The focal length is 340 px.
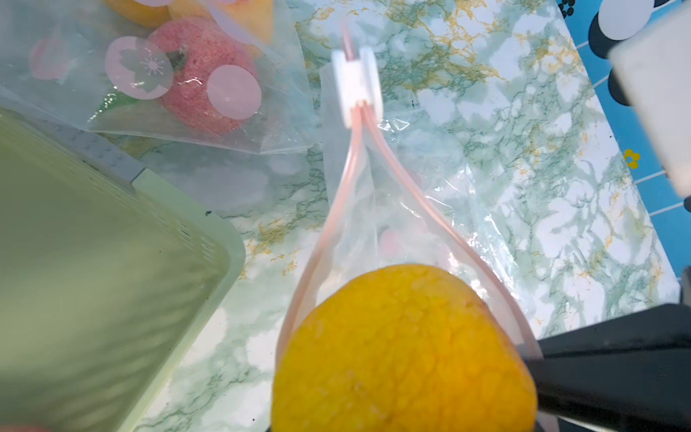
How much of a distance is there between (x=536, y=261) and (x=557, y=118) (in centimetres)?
20.9

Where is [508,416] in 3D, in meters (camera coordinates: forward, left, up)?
(0.066, -0.034, -0.040)

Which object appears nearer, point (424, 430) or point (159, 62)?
point (424, 430)

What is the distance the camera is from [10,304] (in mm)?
231

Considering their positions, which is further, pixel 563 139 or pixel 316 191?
pixel 563 139

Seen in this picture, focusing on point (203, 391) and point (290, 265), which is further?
point (290, 265)

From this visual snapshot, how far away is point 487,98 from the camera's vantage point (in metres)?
0.41

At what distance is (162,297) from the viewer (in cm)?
25.3

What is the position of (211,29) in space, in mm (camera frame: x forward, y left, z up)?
(205, 72, 96)

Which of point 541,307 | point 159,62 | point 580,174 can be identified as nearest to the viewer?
point 159,62

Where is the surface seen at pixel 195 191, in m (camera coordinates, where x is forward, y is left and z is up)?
(0.277, 0.109, 0.017)

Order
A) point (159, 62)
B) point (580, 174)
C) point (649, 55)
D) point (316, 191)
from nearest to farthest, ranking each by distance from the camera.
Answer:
1. point (649, 55)
2. point (159, 62)
3. point (316, 191)
4. point (580, 174)

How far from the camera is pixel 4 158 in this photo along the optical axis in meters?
0.25

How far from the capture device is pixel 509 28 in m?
0.45

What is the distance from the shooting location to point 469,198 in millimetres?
358

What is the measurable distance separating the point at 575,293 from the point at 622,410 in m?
0.37

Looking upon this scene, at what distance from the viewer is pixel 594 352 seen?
0.09 meters

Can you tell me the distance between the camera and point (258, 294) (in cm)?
27.2

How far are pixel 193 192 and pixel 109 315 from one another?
0.09 metres

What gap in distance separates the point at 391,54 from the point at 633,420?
1.209ft

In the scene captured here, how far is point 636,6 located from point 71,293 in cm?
73.4

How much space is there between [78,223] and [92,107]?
0.319 ft

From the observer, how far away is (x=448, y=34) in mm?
410
